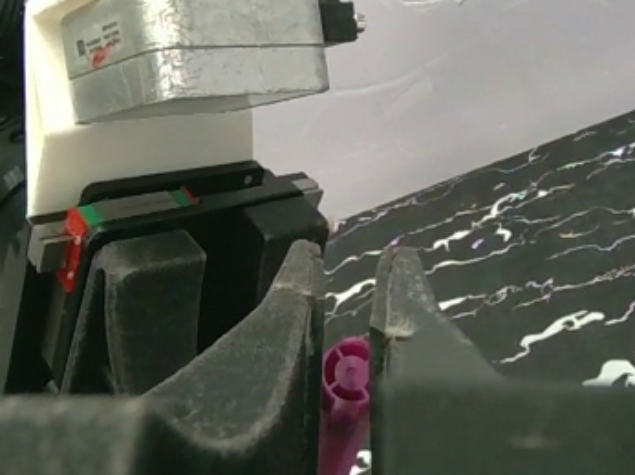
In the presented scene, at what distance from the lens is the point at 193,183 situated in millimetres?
199

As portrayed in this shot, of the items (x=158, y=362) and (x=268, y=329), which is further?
(x=158, y=362)

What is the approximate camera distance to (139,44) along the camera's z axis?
14.4 centimetres

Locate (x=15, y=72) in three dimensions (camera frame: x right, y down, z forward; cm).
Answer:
(-8.2, -4.6, 22.3)

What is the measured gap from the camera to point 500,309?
50.4 cm

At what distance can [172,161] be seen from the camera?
195 mm

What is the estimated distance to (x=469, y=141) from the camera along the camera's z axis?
0.664 m

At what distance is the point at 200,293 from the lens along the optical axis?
185 mm

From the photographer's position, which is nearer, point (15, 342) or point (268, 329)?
point (268, 329)

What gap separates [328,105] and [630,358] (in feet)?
1.069

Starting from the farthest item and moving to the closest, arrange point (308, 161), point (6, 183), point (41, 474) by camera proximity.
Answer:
point (308, 161) → point (6, 183) → point (41, 474)

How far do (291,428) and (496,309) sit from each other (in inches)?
17.73

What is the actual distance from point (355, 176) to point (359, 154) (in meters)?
0.019

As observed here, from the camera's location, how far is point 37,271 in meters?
0.181

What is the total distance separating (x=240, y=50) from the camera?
15.1 cm

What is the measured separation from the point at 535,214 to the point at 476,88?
0.463 ft

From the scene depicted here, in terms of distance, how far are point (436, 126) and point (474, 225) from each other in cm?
12.2

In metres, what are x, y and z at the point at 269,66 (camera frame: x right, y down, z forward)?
(-0.009, -0.033, 0.154)

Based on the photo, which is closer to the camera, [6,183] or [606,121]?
[6,183]

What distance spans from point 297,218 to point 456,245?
386mm

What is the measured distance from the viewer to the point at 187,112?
0.533 ft

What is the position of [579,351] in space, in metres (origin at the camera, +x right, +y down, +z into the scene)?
(0.152, 0.066, 0.452)

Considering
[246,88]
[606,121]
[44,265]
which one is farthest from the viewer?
[606,121]
